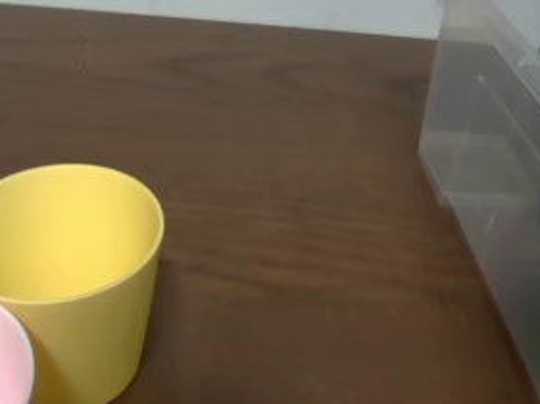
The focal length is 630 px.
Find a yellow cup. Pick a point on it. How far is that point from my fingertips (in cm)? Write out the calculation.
Where the fingertips would meet: at (256, 395), depth: about 9.5 cm
Yellow cup: at (58, 231), depth: about 27.4 cm
Forward = object depth - fingertip depth = 27.4 - 9.5 = 17.9 cm
Right of the fingertips: about -8.9 cm
Down from the fingertips: about -0.9 cm
Distance = sqrt(forward^2 + right^2 + down^2) = sqrt(17.9^2 + (-8.9)^2 + (-0.9)^2) = 20.0 cm
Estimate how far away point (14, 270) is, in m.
0.265
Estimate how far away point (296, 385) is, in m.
0.288
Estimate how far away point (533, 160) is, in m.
0.282
